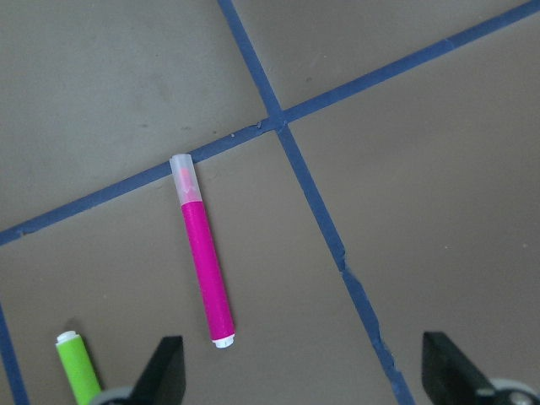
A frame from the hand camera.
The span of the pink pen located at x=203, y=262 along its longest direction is 5 inches.
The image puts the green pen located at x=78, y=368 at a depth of 10 inches.
